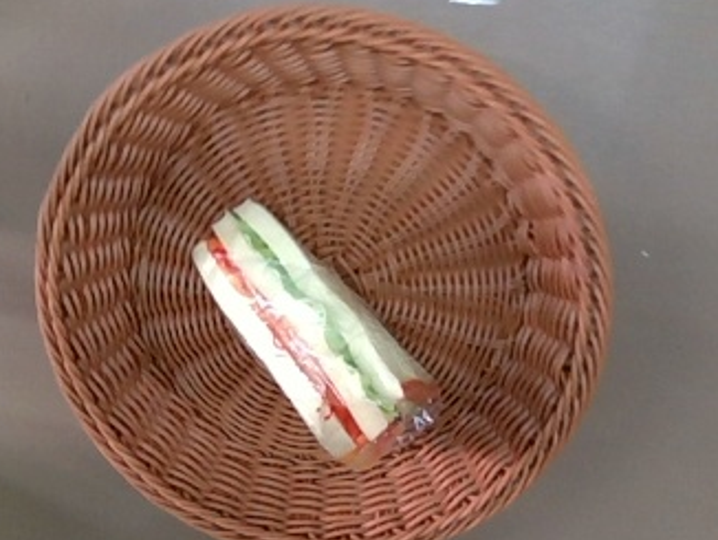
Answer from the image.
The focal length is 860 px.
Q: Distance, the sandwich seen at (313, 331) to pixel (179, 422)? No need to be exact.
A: 139 millimeters
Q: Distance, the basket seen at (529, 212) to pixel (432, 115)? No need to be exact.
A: 72 millimeters
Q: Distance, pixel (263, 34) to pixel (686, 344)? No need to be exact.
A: 291 millimeters
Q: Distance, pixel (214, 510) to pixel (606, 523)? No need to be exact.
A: 237 millimeters
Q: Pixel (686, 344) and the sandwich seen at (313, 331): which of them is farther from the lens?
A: Pixel (686, 344)
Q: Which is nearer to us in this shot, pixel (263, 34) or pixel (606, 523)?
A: Pixel (263, 34)
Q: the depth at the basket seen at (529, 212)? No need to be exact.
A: 450 millimeters
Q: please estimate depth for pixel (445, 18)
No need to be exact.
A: 452 millimeters
